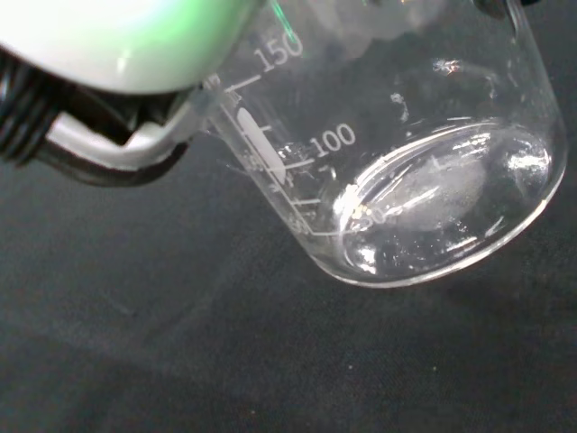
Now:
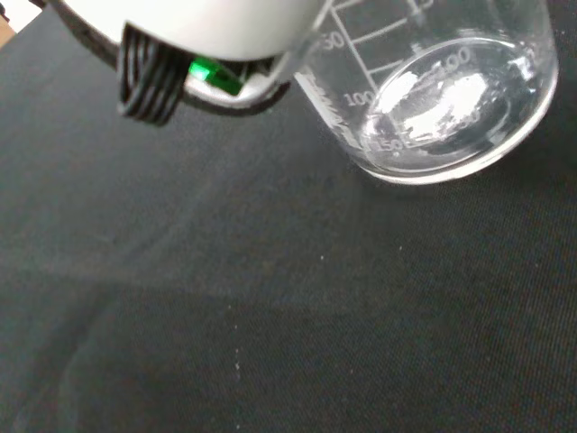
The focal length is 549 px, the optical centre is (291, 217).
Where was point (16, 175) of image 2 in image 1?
[37, 226]
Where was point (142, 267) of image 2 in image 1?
[163, 350]
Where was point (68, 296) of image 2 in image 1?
[84, 372]
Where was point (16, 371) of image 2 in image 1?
out of view
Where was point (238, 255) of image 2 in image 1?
[263, 351]
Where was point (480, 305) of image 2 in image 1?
out of view
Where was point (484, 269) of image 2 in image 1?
[523, 407]
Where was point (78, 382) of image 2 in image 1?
out of view
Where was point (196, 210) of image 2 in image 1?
[221, 292]
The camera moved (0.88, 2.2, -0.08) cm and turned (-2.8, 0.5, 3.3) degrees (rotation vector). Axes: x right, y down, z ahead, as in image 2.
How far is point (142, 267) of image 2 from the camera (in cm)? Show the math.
Match in image 1: (163, 350)
Lens distortion: small
Corrected for the turn = (163, 350) rotated by (2.8, -0.5, -3.3) degrees = (166, 329)
Parallax in y = 329 - 267 = 62 px
Pixels from centre = 329 - 217 = 112 px
Depth = (focal length * move down - pixels from centre * move ahead) / parallax = (549 * 2.2 - 112 * (-0.08)) / 62 = (1207.8 - (-8.96)) / 62 = 1216.76 / 62 = 19.6 cm
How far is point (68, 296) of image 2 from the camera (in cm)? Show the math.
Match in image 1: (84, 372)
Lens distortion: small
Corrected for the turn = (84, 372) rotated by (2.8, -0.5, -3.3) degrees = (90, 355)
Parallax in y = 355 - 296 = 59 px
Pixels from centre = 355 - 217 = 138 px
Depth = (focal length * move down - pixels from centre * move ahead) / parallax = (549 * 2.2 - 138 * (-0.08)) / 59 = (1207.8 - (-11.04)) / 59 = 1218.84 / 59 = 20.7 cm
